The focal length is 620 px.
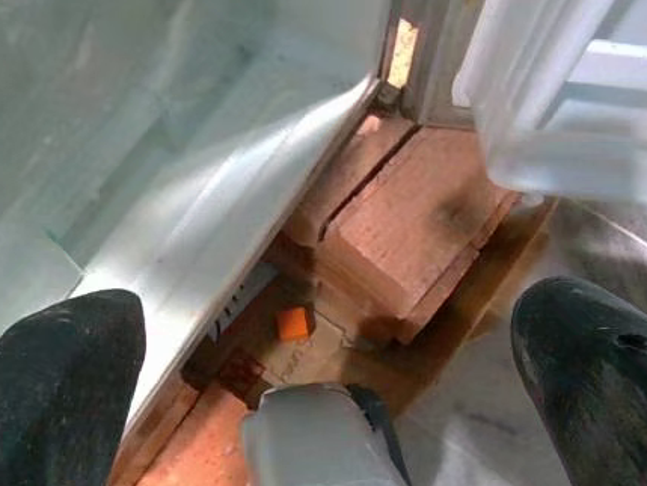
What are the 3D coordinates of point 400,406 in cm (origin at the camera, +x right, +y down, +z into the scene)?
(7.1, 15.3, 56.4)

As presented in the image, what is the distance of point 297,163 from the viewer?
413mm

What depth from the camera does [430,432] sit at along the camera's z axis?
1.958ft

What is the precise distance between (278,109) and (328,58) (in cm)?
5.2

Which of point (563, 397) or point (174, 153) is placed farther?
point (174, 153)

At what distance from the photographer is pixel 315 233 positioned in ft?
1.588

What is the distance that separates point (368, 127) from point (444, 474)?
1.118 feet

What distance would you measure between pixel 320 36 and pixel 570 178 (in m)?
0.194

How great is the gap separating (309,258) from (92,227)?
20.7 cm

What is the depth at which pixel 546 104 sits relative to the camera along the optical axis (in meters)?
0.340

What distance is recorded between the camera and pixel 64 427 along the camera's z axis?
6.6cm

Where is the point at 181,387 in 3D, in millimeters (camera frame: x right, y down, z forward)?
(-110, 112, 464)

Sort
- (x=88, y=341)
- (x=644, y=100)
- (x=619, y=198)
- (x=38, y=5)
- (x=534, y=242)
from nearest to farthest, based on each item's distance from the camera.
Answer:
(x=88, y=341) → (x=38, y=5) → (x=644, y=100) → (x=619, y=198) → (x=534, y=242)

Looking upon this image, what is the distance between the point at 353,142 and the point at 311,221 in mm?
67

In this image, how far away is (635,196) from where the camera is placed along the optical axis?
375mm

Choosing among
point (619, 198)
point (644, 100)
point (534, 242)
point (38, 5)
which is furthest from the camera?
point (534, 242)

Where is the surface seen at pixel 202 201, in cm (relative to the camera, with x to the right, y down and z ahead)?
(-8.0, -2.7, 40.3)

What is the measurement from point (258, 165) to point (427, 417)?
0.329 metres

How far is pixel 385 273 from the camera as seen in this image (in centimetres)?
45.7

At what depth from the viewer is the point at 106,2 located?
298mm

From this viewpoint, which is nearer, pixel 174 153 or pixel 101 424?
pixel 101 424

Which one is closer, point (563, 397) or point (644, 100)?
point (563, 397)

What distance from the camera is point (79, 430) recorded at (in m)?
0.071
